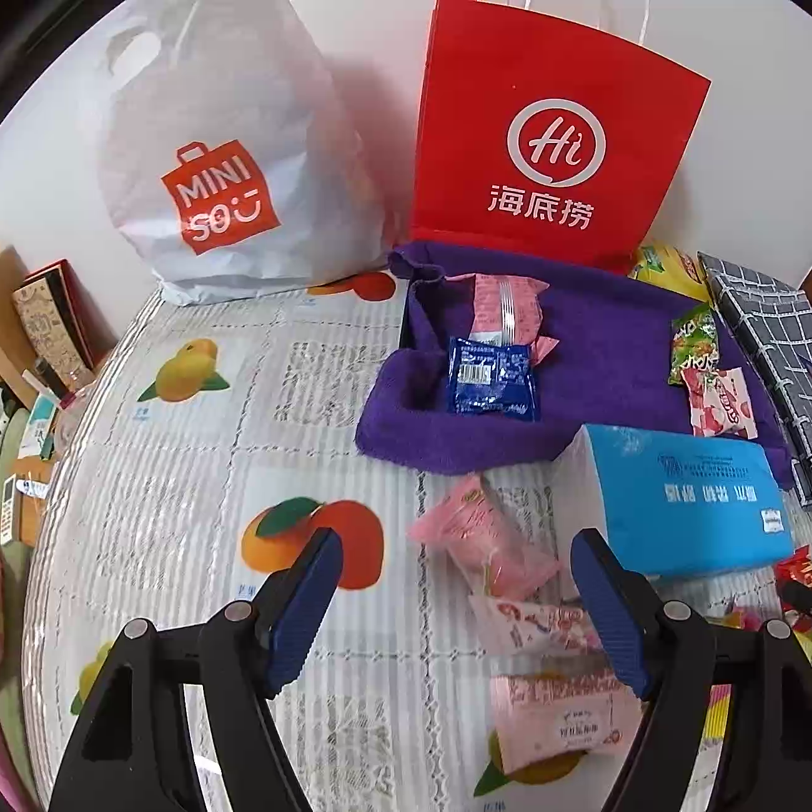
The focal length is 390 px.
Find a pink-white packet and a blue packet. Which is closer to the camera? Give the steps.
Pink-white packet: at (510, 627), depth ≈ 15.2 cm
Blue packet: at (489, 379), depth ≈ 24.7 cm
Comparison: 15.2 < 24.7
Closer to the camera: pink-white packet
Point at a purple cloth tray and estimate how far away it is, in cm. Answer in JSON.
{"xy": [607, 370], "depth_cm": 30.4}
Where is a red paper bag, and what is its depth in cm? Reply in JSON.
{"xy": [555, 130], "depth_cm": 23.1}
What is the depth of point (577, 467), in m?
0.203
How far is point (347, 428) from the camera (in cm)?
24.1
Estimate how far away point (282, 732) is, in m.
0.133
